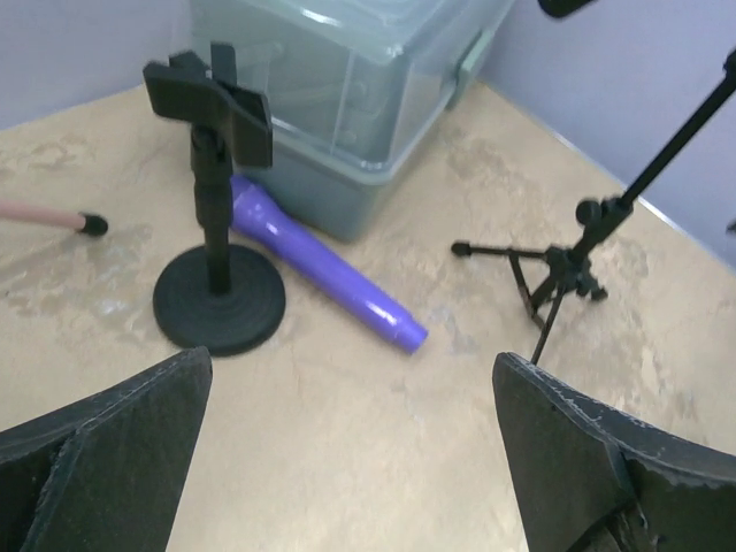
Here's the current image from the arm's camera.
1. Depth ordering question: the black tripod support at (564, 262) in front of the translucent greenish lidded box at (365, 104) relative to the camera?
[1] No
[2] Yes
[1]
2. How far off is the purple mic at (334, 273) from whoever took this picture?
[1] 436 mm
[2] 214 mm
[1]
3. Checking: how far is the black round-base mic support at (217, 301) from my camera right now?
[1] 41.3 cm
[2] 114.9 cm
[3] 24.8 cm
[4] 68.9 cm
[1]
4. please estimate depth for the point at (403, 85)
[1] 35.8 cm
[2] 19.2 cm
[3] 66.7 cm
[1]
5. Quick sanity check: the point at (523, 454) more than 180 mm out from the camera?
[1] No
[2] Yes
[1]
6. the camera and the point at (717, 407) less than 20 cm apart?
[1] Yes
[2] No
[2]
